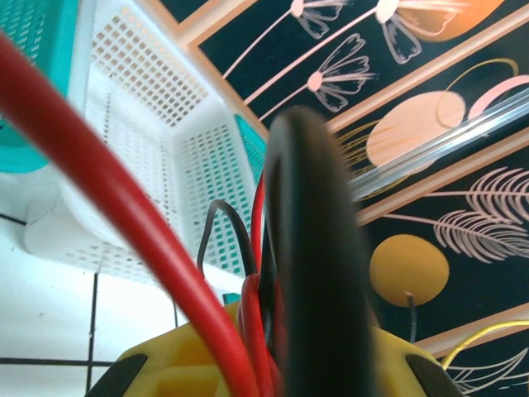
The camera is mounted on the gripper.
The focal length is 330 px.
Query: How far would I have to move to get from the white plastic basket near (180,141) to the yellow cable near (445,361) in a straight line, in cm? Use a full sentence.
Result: Going straight from the white plastic basket near (180,141) to the yellow cable near (445,361) covers 67 cm.
